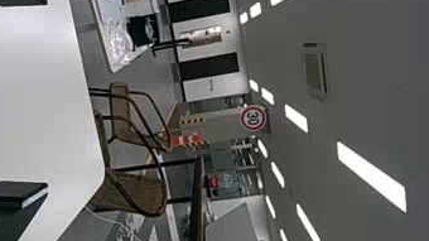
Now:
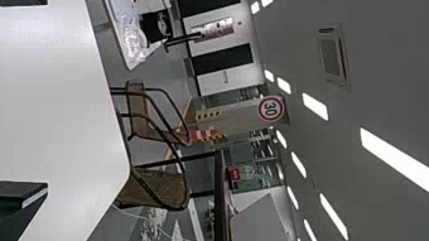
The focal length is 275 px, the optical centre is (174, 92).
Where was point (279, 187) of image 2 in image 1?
[258, 196]
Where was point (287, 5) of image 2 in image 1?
[274, 18]
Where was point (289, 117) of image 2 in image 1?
[270, 128]
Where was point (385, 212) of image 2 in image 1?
[356, 224]
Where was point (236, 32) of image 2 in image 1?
[224, 40]
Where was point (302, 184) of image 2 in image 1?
[280, 194]
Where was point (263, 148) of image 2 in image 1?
[244, 156]
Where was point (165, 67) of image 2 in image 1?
[151, 71]
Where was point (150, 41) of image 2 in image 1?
[137, 44]
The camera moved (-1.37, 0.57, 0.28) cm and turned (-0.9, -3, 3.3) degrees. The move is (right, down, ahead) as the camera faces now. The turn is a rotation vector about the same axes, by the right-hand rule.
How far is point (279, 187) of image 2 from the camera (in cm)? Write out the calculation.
Match in image 1: (258, 196)
Lens distortion: small
With the camera's turn undone = (258, 196) rotated by (0.9, 3, -3.3) degrees = (279, 187)
Shift in x = 279 - 279 = 0 px, too small to triangulate
Depth ≈ 1028.2 cm
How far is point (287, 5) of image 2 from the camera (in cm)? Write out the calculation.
Match in image 1: (274, 18)
Lens distortion: small
With the camera's turn undone = (274, 18) rotated by (0.9, 3, -3.3) degrees = (286, 6)
Shift in x = 286 - 287 = -1 px, too small to triangulate
Depth ≈ 568.3 cm
